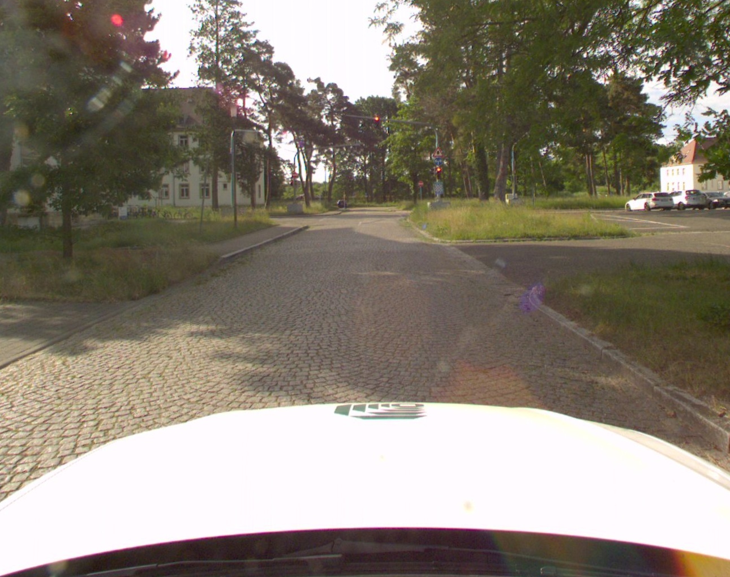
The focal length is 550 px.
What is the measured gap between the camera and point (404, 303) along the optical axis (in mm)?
8049

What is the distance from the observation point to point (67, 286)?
9835 millimetres

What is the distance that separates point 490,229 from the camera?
1975 centimetres

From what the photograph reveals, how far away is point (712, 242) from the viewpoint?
50.4ft

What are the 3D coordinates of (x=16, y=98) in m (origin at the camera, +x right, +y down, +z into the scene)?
(-6.62, -3.56, 10.08)

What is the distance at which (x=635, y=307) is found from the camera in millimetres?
5913

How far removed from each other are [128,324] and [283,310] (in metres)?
2.04

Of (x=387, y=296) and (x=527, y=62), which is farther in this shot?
(x=387, y=296)

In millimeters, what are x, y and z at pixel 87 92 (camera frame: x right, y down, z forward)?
(-5768, -4038, 11026)

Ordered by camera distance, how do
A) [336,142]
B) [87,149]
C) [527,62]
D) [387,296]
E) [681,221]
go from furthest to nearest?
[336,142] > [681,221] > [87,149] > [387,296] > [527,62]

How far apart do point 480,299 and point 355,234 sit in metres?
15.1

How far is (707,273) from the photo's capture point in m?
8.37

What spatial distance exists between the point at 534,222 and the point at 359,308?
1398 cm

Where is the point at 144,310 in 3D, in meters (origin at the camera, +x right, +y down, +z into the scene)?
(-3.33, 0.28, 8.53)

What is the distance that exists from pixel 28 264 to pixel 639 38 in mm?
13076

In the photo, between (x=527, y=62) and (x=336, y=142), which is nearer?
(x=527, y=62)

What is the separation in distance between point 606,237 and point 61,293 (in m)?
16.1

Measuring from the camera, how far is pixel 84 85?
11.0 metres

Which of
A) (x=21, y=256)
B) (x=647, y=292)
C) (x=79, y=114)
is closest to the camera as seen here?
(x=647, y=292)

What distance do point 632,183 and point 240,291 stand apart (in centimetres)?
684

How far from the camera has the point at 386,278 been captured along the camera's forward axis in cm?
1041

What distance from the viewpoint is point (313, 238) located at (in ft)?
73.5

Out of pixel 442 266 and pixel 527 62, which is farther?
pixel 442 266
